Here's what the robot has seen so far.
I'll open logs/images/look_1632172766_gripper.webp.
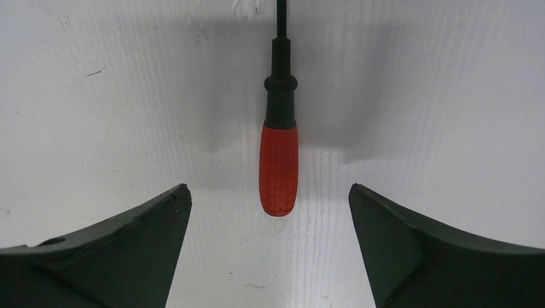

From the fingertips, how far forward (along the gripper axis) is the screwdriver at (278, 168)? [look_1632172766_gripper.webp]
about 0.8 cm

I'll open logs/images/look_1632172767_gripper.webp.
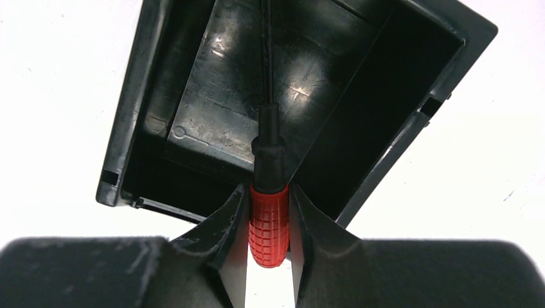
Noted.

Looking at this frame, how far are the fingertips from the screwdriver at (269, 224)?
about 2.2 cm

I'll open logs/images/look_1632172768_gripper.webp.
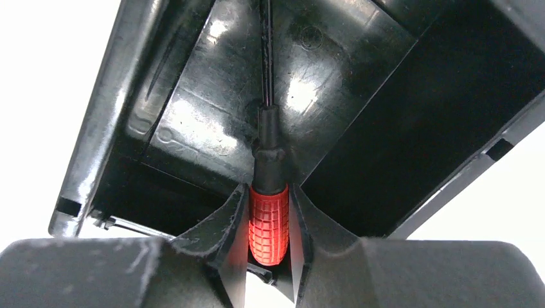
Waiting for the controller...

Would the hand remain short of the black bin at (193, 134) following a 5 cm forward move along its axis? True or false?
false

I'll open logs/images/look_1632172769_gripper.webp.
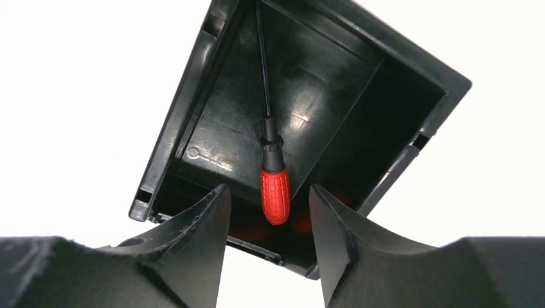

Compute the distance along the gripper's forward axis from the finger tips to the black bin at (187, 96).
about 1.5 cm

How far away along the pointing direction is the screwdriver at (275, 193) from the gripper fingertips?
about 2.9 cm

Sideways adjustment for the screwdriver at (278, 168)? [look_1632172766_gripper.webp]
right by 0.4 cm

